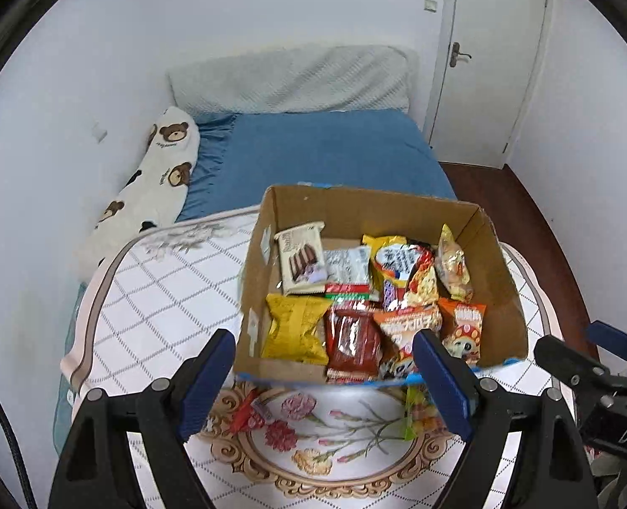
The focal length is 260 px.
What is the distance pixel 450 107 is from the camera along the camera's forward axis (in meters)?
1.40

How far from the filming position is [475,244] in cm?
34.1

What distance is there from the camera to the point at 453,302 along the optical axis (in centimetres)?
30.4

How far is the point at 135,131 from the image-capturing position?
1.01 meters

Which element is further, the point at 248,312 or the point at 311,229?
the point at 311,229

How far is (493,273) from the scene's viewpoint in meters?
0.30

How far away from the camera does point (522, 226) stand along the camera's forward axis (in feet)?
4.69

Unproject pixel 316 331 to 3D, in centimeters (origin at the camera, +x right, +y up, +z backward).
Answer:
(0.3, -9.4, -30.6)

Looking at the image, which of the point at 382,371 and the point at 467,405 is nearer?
the point at 467,405

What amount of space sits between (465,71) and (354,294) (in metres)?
1.77

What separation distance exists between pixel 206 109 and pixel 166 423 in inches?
69.47

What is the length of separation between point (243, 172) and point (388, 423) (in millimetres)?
1119

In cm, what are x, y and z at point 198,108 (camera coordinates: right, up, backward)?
(-75.0, 94.7, -135.6)

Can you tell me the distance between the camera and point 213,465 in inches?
8.99

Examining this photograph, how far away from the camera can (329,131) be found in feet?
4.20

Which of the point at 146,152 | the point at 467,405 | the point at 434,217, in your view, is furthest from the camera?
the point at 146,152

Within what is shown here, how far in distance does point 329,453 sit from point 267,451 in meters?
0.08

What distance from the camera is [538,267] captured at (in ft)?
4.03

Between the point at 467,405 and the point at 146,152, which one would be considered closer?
the point at 467,405

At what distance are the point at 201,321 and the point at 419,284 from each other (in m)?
0.30

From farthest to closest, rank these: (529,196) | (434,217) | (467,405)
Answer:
(529,196) > (434,217) > (467,405)

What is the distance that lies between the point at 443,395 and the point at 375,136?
1.40 metres

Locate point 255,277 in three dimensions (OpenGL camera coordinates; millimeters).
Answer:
(-67, -26, -292)
